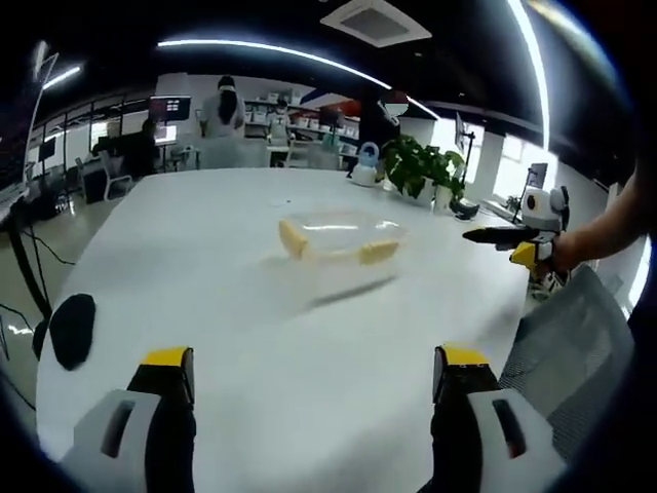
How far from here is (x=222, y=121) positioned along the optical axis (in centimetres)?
189.9

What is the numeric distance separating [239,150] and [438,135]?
523.6cm

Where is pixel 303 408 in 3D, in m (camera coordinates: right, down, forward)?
(-0.016, 0.126, 0.138)

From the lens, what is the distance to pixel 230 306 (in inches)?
8.80

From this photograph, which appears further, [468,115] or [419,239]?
[468,115]

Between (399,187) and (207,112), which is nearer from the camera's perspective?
(399,187)

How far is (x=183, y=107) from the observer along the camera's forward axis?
2051mm

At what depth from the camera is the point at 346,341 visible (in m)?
0.21

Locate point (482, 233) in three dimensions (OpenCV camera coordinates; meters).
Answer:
(0.282, -0.026, 0.309)

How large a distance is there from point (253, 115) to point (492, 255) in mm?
5421

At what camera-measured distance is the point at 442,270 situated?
37.8 cm

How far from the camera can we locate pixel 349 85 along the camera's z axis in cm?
422.1

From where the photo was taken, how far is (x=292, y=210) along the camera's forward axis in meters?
0.53

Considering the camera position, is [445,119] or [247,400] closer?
[247,400]

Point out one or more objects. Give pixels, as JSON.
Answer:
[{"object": "clear container", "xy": [339, 237]}]

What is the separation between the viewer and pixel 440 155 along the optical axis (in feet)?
2.42

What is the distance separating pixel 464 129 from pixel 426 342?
2607 mm
